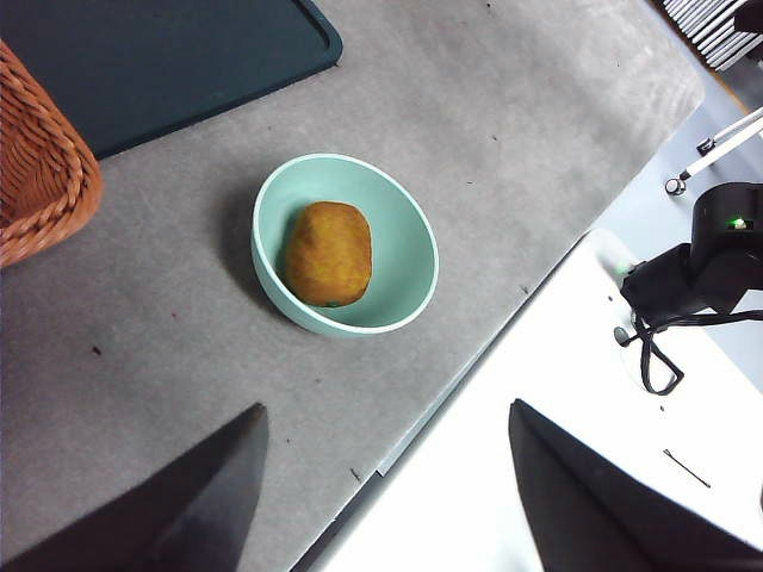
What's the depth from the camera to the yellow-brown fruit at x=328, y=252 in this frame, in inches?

It's about 12.8 in away.

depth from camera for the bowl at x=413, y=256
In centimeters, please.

The depth is 36.5 cm.

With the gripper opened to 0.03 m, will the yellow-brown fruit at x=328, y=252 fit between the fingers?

no

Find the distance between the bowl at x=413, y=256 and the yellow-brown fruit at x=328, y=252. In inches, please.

Close to 2.6 in.

